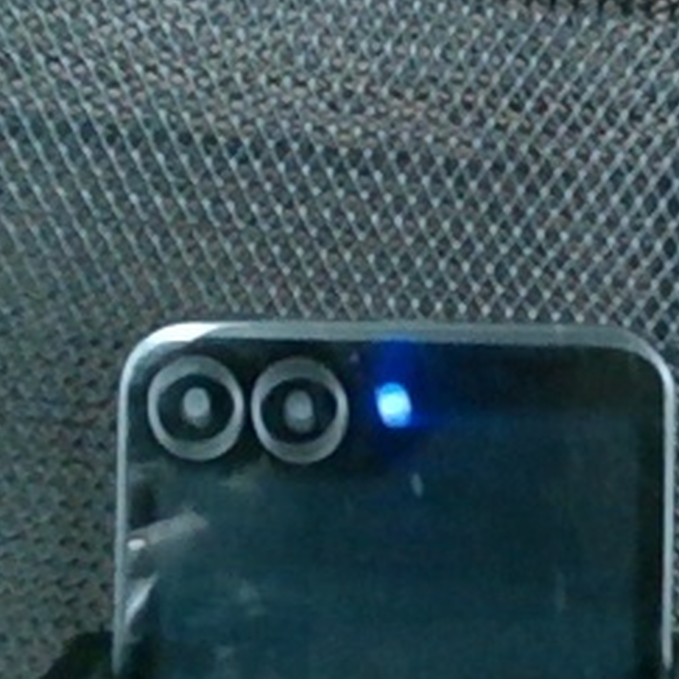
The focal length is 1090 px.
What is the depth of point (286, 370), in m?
0.140
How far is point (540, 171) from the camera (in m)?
0.275
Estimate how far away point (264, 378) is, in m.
0.140
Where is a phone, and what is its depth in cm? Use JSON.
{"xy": [395, 616], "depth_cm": 14.1}
